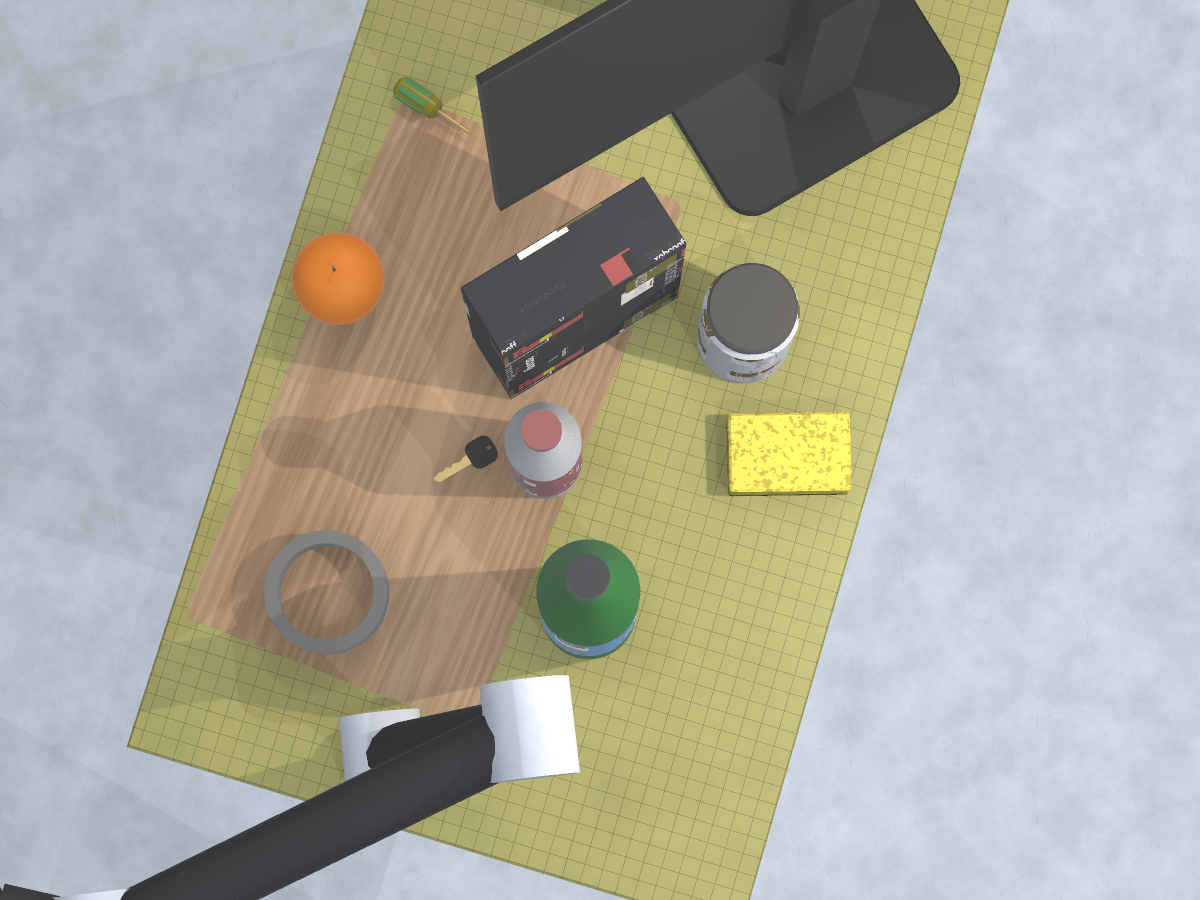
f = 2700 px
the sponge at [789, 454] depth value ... 214 cm
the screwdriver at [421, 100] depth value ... 219 cm
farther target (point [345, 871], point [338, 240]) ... point [345, 871]
